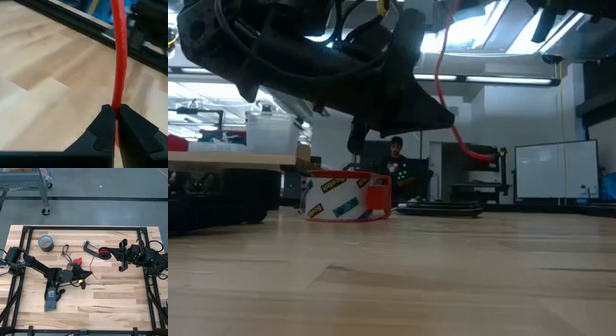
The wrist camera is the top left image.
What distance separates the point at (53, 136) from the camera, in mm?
around 226 millimeters
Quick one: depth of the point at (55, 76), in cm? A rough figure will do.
around 32 centimeters
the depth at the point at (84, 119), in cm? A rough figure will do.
around 26 centimeters
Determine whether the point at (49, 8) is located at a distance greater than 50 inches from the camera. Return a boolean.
false
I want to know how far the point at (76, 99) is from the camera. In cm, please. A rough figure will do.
around 29 centimeters
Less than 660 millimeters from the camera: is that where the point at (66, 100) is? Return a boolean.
true
